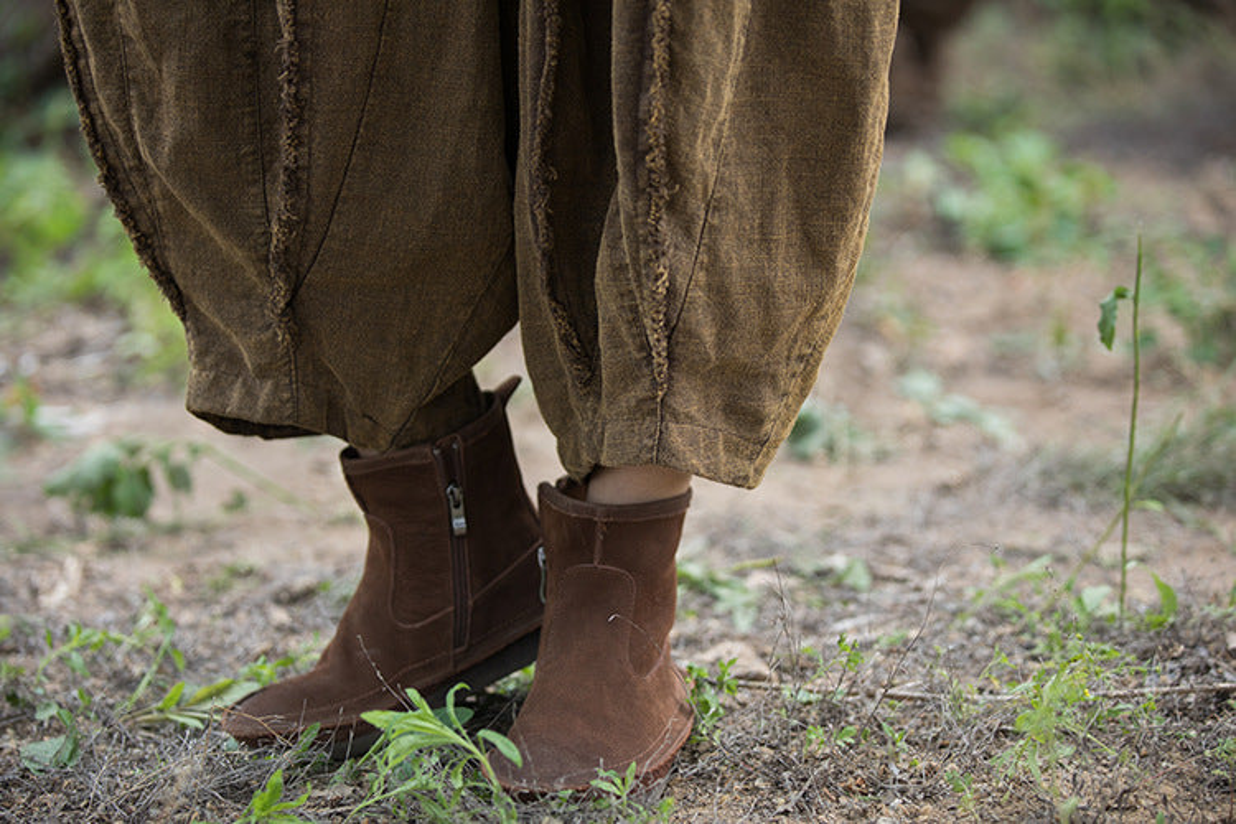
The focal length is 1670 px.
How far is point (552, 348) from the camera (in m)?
0.87
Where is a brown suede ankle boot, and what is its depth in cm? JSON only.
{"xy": [421, 587], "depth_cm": 94.3}
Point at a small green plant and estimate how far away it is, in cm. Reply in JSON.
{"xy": [1133, 406], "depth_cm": 105.6}
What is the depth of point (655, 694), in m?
0.90
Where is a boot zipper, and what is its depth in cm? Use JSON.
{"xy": [457, 541], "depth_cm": 94.5}
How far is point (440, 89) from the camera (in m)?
0.83
